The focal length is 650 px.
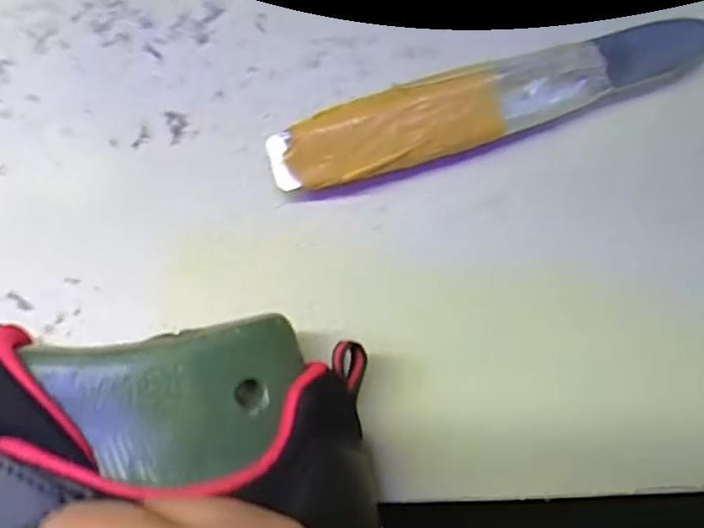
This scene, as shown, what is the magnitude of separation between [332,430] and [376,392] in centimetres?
4.8

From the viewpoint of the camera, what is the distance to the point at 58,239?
250mm

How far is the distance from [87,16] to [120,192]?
0.075 meters

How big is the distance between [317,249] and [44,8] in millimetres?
150

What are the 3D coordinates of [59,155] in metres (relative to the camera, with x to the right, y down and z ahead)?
(-0.116, -0.043, 0.254)

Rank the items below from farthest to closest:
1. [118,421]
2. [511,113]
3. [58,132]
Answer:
[58,132] → [511,113] → [118,421]

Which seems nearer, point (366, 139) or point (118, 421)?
point (118, 421)

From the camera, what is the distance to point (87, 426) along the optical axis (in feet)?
0.581

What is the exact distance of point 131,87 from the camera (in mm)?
256

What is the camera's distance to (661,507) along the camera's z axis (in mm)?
347

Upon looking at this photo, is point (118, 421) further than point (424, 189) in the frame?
No

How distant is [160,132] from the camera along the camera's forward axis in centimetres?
25.4

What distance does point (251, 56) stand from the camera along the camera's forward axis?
25.7 centimetres

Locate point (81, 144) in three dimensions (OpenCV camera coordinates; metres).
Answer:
(-0.108, -0.048, 0.254)

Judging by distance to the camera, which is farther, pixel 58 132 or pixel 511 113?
pixel 58 132

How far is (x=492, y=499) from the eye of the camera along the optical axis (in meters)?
0.242

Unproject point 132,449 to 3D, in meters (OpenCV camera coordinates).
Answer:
(-0.061, 0.052, 0.179)

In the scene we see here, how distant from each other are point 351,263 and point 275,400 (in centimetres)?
6.9

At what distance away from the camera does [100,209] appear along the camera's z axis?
251 millimetres

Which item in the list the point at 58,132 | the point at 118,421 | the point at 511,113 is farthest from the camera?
the point at 58,132

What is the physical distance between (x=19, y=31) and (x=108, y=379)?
163 millimetres

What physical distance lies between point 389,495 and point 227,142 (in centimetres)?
14.8

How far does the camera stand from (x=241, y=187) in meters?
0.251
